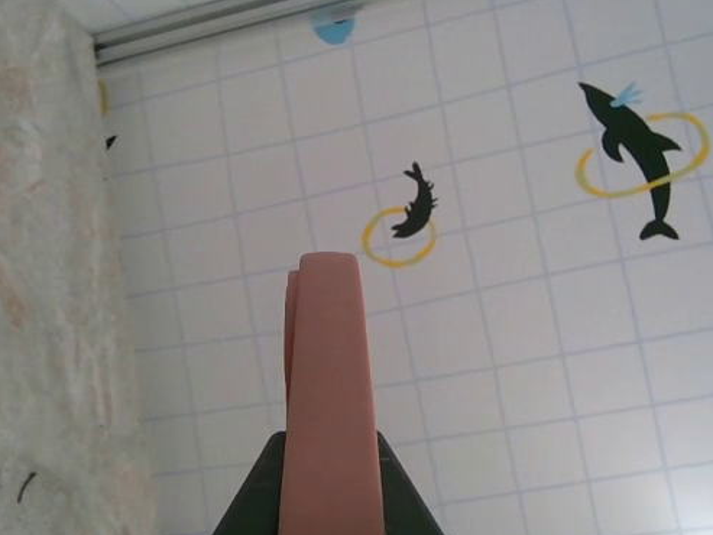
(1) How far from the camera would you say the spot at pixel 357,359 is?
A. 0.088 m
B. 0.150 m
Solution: A.
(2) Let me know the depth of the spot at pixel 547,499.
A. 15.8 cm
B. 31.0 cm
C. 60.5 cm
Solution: C.
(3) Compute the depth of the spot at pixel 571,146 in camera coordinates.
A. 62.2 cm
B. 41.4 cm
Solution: A.
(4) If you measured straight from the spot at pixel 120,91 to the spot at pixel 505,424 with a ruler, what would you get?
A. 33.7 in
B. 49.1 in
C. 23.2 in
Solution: C.
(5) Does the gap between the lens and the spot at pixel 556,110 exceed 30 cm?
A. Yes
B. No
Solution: A.
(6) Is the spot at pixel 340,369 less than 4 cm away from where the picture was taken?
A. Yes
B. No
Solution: B.
